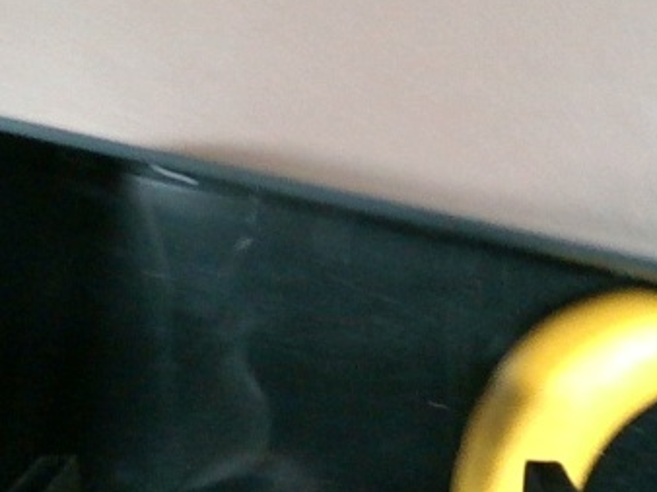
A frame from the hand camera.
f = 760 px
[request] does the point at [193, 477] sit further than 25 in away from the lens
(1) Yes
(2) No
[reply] (2)
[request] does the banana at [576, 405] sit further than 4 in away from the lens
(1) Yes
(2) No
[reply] (1)
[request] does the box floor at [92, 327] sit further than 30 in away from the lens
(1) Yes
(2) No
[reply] (2)
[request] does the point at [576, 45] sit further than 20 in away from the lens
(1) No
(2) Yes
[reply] (1)
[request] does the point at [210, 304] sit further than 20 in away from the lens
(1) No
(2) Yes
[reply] (1)
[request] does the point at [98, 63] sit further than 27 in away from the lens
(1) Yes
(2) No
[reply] (2)
